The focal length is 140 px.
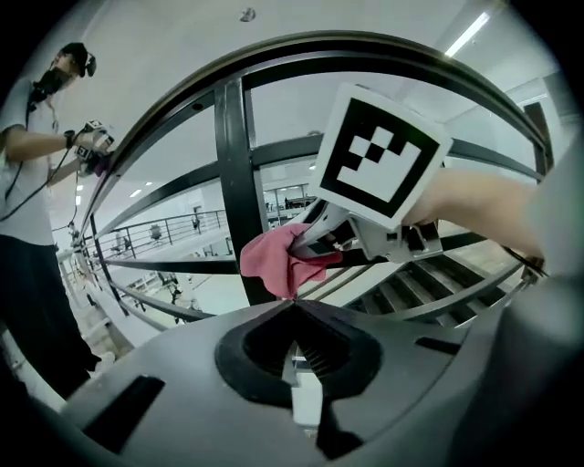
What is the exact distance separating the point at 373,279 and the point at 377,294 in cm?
21.4

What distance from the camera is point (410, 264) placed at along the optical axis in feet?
5.202

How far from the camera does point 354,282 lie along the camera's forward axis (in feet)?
6.181

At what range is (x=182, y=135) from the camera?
3.140 metres

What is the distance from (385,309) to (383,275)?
0.511m

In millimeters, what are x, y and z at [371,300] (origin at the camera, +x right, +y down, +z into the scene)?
(1059, 923, 1694)

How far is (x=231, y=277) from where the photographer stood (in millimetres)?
2352

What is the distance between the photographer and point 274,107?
3.347 m

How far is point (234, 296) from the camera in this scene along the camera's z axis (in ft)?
7.858

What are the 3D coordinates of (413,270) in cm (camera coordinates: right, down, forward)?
(155.8, 47.4, 148.2)

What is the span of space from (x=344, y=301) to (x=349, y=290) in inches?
7.20

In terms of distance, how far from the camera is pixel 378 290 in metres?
1.708

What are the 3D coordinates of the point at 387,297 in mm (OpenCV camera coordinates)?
(1166, 809, 1498)

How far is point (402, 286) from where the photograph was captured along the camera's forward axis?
1.433m

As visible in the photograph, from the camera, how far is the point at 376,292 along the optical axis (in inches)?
67.76
